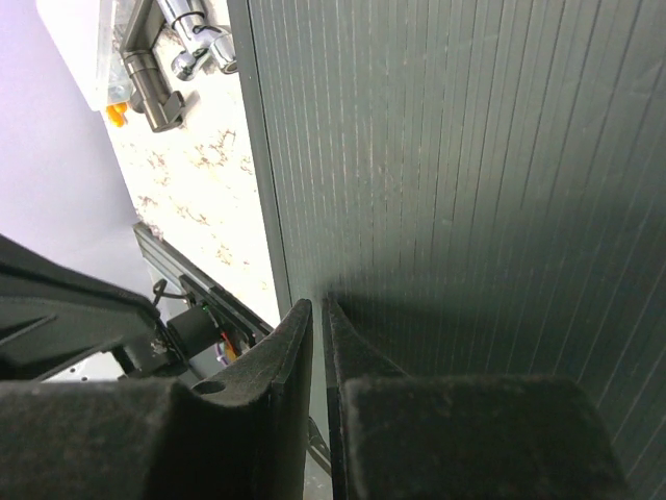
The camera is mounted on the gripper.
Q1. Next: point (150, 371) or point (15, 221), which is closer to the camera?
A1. point (150, 371)

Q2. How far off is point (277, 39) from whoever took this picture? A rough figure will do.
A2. roughly 0.11 meters

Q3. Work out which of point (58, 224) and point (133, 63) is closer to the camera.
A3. point (133, 63)

